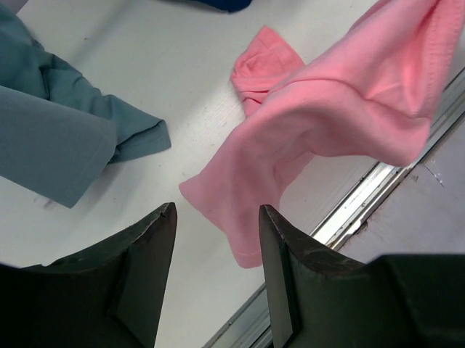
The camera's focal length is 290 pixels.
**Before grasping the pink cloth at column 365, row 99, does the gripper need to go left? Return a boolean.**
false

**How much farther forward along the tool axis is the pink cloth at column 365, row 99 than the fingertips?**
0.9 inches

